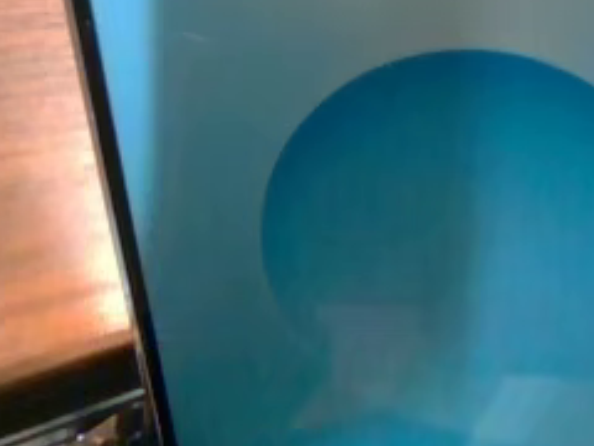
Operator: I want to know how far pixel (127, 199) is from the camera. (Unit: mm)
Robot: 86
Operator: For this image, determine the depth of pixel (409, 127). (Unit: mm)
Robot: 77
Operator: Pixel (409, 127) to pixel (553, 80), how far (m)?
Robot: 0.015
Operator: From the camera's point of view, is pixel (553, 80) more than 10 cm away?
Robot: no
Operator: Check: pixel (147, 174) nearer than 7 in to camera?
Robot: yes
